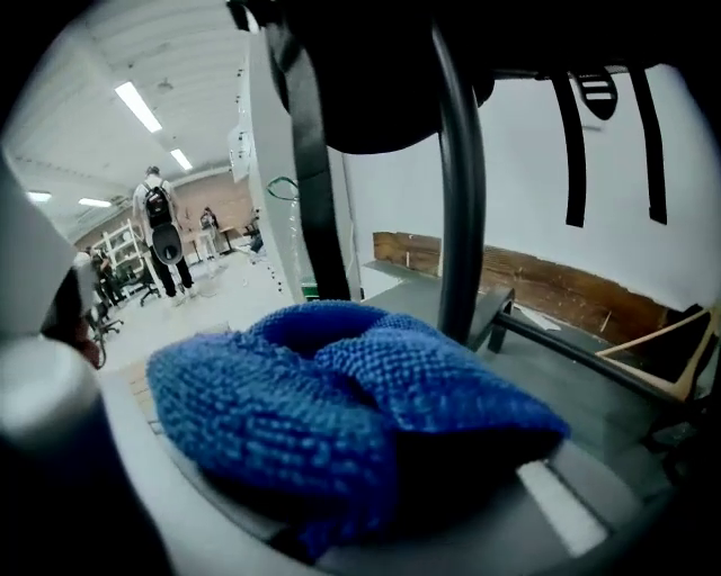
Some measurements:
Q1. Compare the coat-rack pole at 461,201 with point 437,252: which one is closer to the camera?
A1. coat-rack pole at 461,201

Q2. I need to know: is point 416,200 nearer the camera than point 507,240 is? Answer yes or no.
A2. No

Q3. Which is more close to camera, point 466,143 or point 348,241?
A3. point 466,143

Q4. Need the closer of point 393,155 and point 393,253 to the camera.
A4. point 393,155

